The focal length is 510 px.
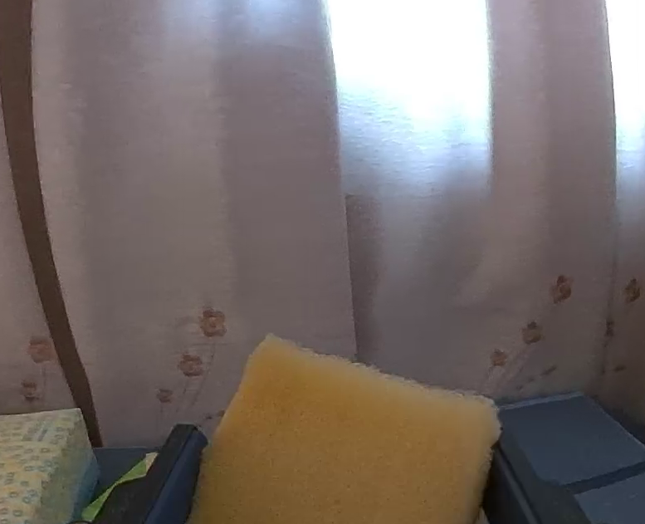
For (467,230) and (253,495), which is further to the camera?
(467,230)

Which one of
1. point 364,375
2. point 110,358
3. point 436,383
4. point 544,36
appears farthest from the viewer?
point 436,383

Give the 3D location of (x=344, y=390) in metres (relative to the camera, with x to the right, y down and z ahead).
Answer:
(0.005, 0.029, 0.112)

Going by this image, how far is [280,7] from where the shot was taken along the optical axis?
263 millimetres

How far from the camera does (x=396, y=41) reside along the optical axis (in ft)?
0.941

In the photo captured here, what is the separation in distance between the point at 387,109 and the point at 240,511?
0.252 meters

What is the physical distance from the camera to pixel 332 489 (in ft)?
0.312

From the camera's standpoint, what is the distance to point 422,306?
33.0cm

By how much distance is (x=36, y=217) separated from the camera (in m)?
0.294

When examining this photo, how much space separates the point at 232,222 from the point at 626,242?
0.274 meters

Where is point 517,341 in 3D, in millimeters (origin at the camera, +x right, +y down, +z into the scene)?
(137, 55, 337)

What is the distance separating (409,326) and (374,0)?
21.1 cm

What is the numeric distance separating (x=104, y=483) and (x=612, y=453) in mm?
322

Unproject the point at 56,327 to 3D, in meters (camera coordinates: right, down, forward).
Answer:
(-0.182, 0.042, 0.313)

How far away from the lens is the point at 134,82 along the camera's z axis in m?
0.270

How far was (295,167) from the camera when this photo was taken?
0.947ft

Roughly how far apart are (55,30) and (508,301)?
34.2 cm

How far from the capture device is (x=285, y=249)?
0.304 metres

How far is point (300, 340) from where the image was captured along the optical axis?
322 millimetres

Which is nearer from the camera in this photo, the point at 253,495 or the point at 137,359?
the point at 253,495

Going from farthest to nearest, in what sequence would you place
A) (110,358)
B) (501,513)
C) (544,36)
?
(110,358) > (544,36) > (501,513)

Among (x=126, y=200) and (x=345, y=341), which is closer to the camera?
(x=126, y=200)

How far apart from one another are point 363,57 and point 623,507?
0.980ft
